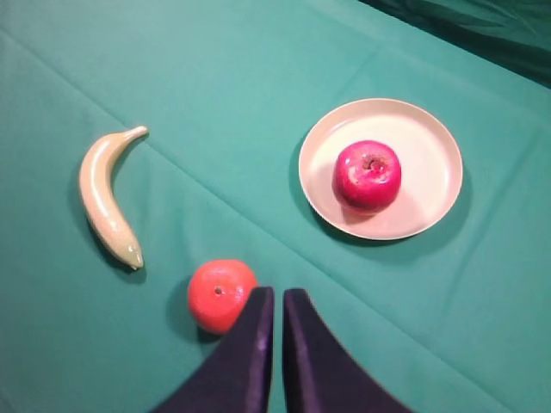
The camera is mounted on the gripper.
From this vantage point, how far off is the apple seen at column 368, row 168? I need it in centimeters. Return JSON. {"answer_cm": 46.4}
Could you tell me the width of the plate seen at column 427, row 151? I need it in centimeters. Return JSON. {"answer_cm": 15.5}
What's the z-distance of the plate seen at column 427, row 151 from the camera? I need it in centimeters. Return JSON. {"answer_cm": 52.2}
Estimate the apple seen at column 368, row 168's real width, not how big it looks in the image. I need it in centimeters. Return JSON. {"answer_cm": 6.1}
